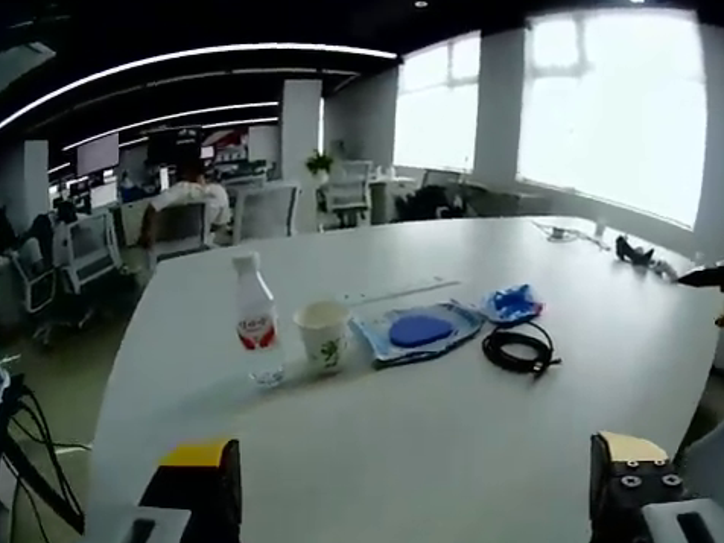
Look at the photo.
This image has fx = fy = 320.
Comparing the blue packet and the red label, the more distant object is the blue packet.
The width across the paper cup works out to 6.1 cm.
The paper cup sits 39.0 cm from the camera.
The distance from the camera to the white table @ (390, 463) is 30.2 cm.
